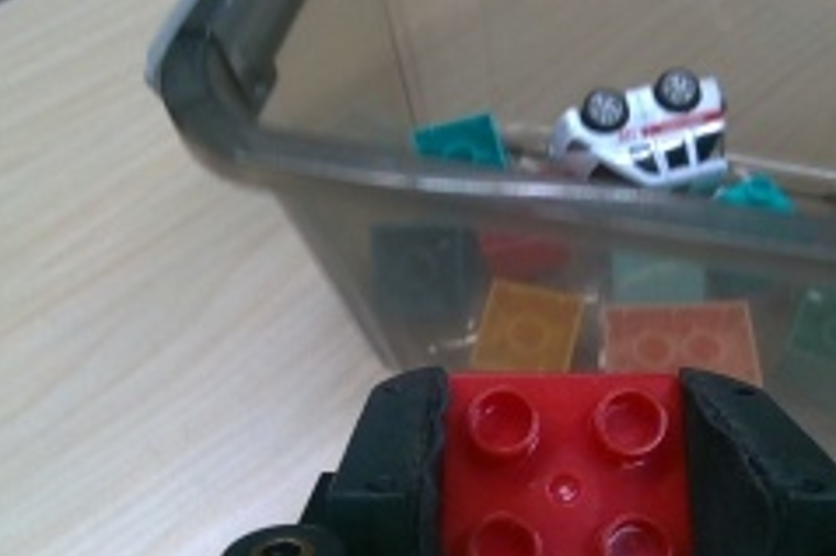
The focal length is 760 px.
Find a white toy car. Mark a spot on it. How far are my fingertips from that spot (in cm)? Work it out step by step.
Where the fingertips would meet: pixel (560, 445), depth ~ 11.4 cm
White toy car: pixel (638, 138), depth ~ 26.6 cm
Forward = object depth - fingertip depth = 26.6 - 11.4 = 15.2 cm
Right of the fingertips ~ 4.0 cm
Down from the fingertips ~ -9.8 cm
Distance = sqrt(forward**2 + right**2 + down**2) = sqrt(15.2**2 + 4.0**2 + (-9.8)**2) = 18.5 cm
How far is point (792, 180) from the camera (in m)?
0.303
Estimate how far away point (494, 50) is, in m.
0.300
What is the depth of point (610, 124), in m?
0.264
